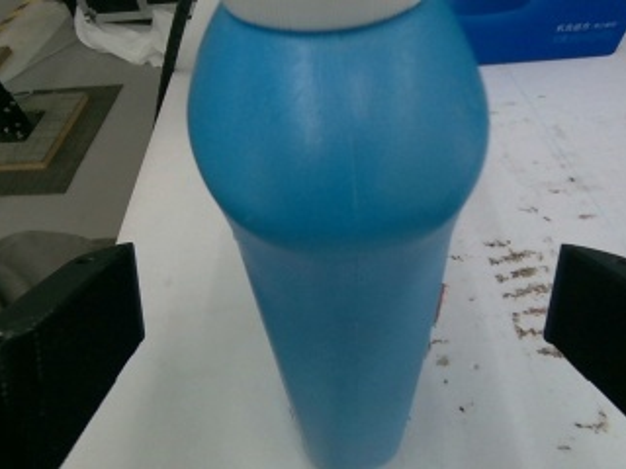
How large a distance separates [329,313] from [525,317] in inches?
6.98

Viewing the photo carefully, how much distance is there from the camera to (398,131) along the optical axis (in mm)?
56

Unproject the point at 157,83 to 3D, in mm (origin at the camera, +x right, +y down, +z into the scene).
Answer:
(-631, -615, 1701)

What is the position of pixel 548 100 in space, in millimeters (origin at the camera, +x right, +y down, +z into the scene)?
(182, -104, 331)

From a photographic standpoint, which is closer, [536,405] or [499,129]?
[536,405]

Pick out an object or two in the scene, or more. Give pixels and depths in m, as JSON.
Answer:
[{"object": "bottle", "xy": [339, 213], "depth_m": 0.057}]

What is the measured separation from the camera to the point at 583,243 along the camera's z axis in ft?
0.798

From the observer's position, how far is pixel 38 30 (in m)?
2.135

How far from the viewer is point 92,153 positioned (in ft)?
4.719

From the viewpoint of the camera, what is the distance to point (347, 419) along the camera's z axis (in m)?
0.120

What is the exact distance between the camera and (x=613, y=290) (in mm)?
78

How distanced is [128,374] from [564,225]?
0.840ft

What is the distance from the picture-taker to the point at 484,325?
216mm

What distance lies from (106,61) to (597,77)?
199.8 centimetres

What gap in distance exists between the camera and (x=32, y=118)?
155.8 cm

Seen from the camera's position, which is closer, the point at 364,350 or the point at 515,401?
the point at 364,350

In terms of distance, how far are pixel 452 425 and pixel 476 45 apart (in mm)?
303
